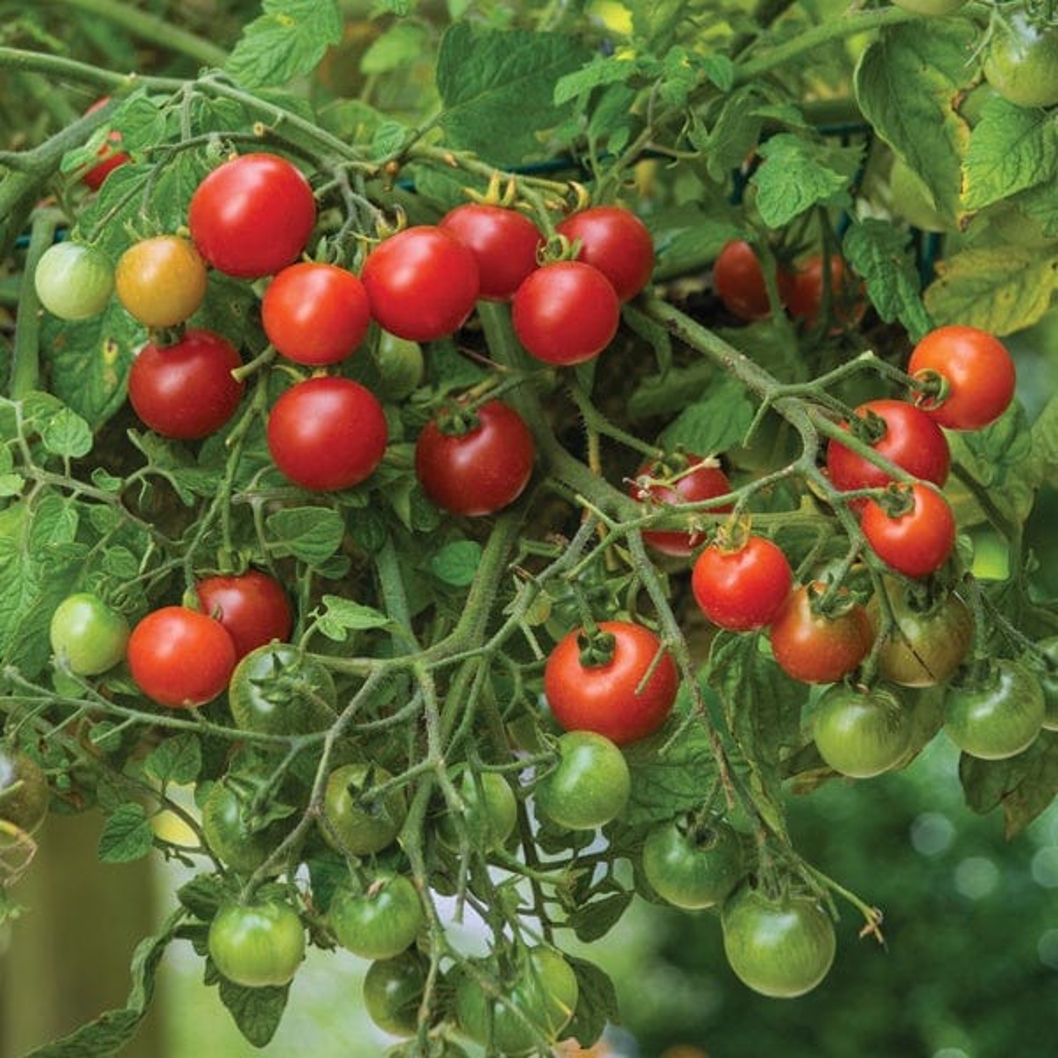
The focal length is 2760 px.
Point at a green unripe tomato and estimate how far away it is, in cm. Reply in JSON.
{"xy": [778, 942], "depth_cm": 63.2}
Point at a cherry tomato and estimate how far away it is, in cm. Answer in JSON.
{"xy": [610, 683], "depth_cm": 64.3}
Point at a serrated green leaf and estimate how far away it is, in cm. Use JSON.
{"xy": [305, 533], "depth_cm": 68.5}
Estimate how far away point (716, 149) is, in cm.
76.2
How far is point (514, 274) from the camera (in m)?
0.712
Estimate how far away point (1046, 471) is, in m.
0.772
